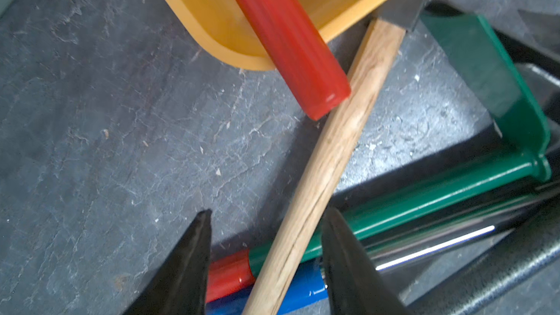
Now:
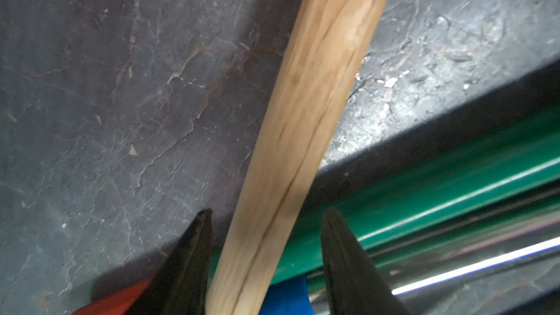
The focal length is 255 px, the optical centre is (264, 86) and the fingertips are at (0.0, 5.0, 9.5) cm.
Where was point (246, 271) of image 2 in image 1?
[287, 254]
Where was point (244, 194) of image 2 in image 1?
[291, 205]
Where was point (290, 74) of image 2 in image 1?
[327, 138]
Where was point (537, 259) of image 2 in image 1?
[445, 251]
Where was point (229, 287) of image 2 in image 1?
[276, 263]
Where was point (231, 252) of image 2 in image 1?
[278, 241]
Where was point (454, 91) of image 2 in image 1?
[405, 155]
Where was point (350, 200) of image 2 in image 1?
[348, 212]
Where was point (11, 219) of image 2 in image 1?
[119, 212]
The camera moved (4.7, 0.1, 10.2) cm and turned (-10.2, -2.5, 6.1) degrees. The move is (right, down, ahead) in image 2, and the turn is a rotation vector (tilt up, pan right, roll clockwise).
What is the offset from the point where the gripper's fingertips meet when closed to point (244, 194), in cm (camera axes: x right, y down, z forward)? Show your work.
In image 1: (291, 205)
Lens distortion: small
Corrected for the turn = (291, 205) rotated by (10.2, 2.5, -6.1) degrees = (310, 150)
Shift in x = 310 − 244 = 66 px
Pixels from centre = 310 − 264 = 46 px
Depth = (focal length × move right − pixels from centre × move ahead) / shift = (255 × 4.7 − 46 × 10.2) / 66 = (1198.5 − 469.2) / 66 = 729.3 / 66 = 11.0 cm
Right of the camera ≈ -0.9 cm
Down from the camera ≈ 4.4 cm
Offset = (right, down, depth) − fingertips = (-0.9, 4.4, 11.0) − (0.0, 5.0, 9.5) = (-0.9, -0.6, 1.5) cm
Between the fingers? no
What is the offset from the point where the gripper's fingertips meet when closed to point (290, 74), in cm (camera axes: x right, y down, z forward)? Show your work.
In image 1: (327, 138)
Lens distortion: small
Corrected for the turn = (327, 138) rotated by (10.2, 2.5, -6.1) degrees = (340, 85)
Shift in x = 340 − 290 = 50 px
Pixels from centre = 340 − 264 = 76 px
Depth = (focal length × move right − pixels from centre × move ahead) / shift = (255 × 4.7 − 76 × 10.2) / 50 = (1198.5 − 775.2) / 50 = 423.3 / 50 = 8.5 cm
Right of the camera = (x − centre x) × depth / focal length = (290 − 264) × 8.5 / 255 = 0.9 cm
Down from the camera = (y − centre y) × depth / focal length = (74 − 86) × 8.5 / 255 = -0.4 cm
Offset = (right, down, depth) − fingertips = (0.9, -0.4, 8.5) − (0.0, 5.0, 9.5) = (0.9, -5.4, -1.0) cm
Between the fingers? no
